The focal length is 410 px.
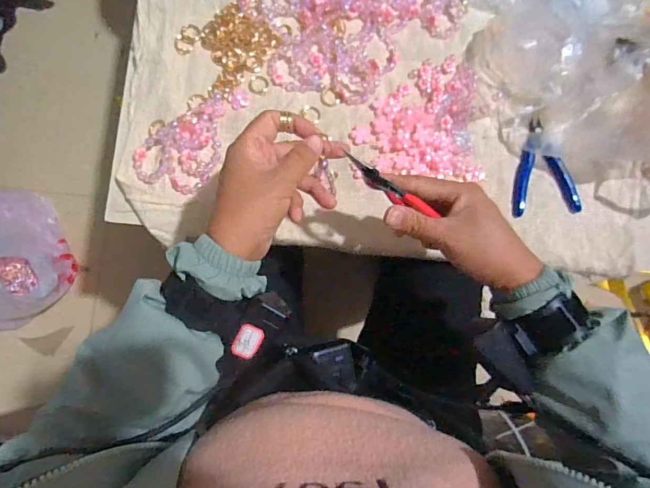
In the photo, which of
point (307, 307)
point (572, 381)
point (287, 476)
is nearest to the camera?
point (287, 476)

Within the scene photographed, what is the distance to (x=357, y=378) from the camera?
455 mm

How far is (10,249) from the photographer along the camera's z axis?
779 millimetres

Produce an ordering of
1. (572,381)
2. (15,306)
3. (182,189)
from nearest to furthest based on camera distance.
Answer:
(572,381), (182,189), (15,306)

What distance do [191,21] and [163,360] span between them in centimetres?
40.0

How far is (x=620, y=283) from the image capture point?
1.021 meters

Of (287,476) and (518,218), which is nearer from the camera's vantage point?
(287,476)

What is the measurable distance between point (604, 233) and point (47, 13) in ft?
4.222

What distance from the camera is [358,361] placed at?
461 mm

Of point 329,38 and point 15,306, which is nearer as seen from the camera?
point 329,38

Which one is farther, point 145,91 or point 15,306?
point 15,306

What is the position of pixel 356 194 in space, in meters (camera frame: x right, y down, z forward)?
(0.037, -0.057, 0.475)

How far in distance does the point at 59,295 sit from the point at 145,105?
65.9 centimetres

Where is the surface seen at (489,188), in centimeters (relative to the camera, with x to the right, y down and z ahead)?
(19.4, -6.5, 48.5)

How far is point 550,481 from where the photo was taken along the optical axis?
0.239 meters

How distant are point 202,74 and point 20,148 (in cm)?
77.5

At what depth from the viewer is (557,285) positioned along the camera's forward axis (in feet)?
1.064

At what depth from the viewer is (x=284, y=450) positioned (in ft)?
0.859

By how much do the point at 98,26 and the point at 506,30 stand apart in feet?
3.243

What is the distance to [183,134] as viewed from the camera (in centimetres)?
45.7

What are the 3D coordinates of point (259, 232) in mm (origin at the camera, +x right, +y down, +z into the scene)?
(-50, -9, 310)

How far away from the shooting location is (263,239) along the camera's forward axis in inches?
12.41

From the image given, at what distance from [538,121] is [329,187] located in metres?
0.292
